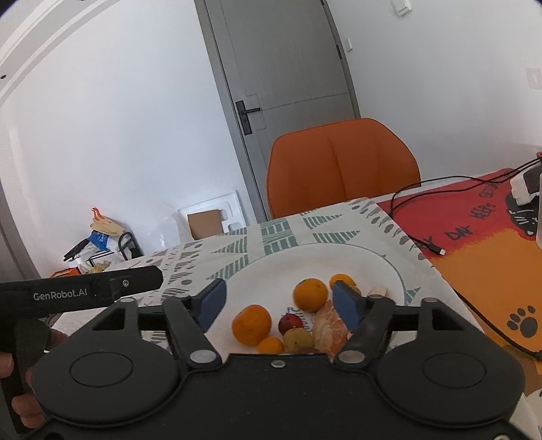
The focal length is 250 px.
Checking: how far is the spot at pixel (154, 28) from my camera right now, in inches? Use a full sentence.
Measured from the camera, the spot at pixel (154, 28) is 48.5 in away.
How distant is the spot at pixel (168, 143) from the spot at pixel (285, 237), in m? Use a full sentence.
The straight-line distance between the spot at pixel (285, 237) and the spot at pixel (168, 143) is 1.486 m.
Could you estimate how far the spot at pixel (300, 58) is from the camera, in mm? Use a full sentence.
The estimated depth of the spot at pixel (300, 58) from the camera is 1410 mm.
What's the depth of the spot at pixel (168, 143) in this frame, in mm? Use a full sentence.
In this image, the depth of the spot at pixel (168, 143) is roughly 1571 mm.
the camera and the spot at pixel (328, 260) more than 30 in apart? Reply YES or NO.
NO.
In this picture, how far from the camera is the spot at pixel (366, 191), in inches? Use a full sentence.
From the lens, the spot at pixel (366, 191) is about 29.6 in away.
